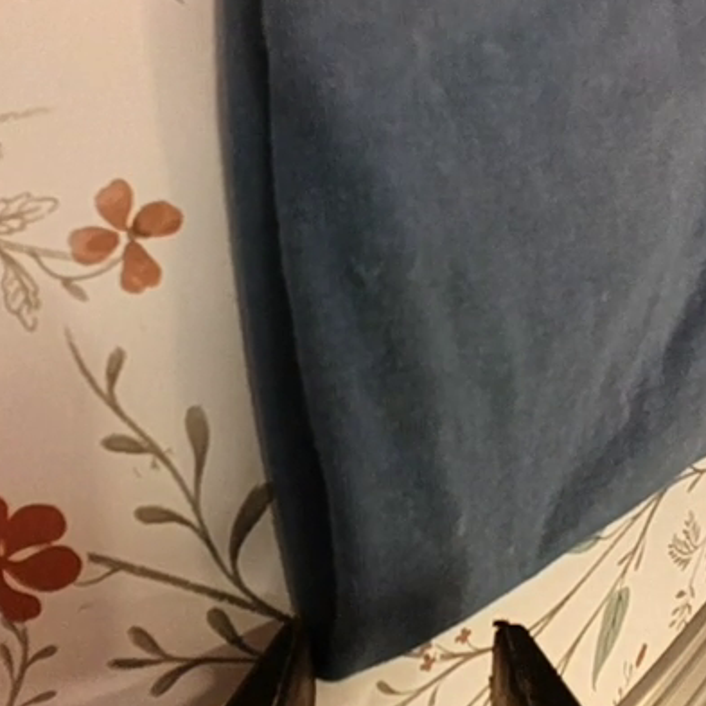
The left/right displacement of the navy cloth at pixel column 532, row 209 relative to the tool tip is 26 mm right.
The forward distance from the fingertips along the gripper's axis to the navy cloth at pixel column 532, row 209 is 57 mm.
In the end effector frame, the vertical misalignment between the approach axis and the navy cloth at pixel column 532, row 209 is 60 mm up.
